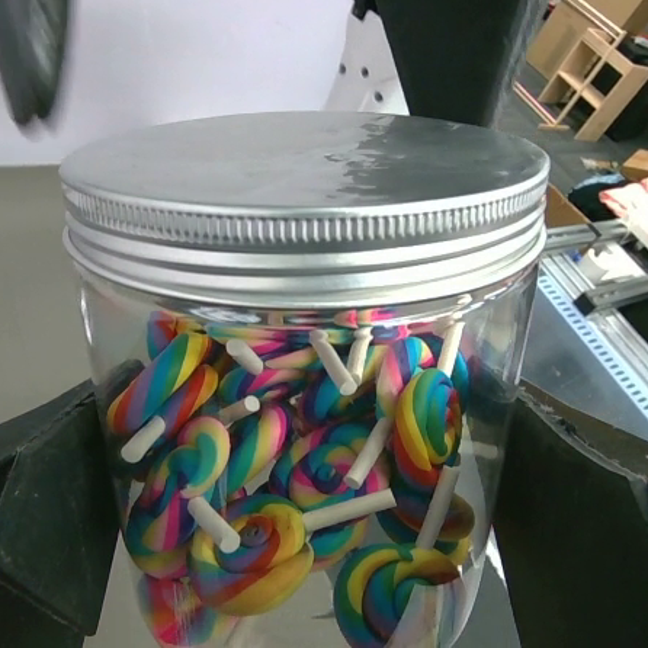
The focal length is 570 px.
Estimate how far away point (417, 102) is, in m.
0.142
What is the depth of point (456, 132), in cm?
11.4
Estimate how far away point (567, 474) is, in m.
0.089
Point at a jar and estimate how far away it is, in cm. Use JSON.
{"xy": [308, 284], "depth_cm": 6.7}
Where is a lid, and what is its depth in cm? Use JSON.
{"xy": [288, 211], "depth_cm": 6.3}
